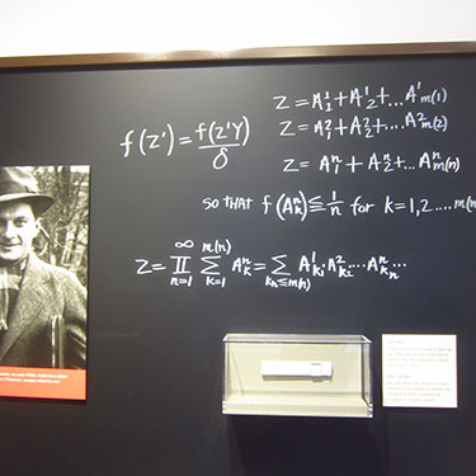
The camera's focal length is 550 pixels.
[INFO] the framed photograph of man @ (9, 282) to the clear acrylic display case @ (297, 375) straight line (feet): 2.7
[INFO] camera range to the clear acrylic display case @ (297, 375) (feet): 4.5
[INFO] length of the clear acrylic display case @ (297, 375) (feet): 1.2
